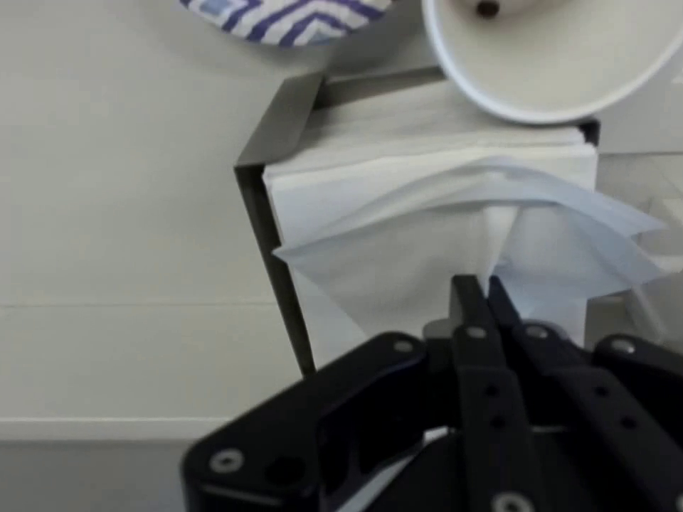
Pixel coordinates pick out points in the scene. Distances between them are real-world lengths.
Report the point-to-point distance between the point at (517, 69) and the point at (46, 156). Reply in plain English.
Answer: It's about 28.8 centimeters.
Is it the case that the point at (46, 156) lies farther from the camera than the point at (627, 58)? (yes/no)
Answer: yes
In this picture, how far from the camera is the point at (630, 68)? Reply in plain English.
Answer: Roughly 17.7 centimeters.
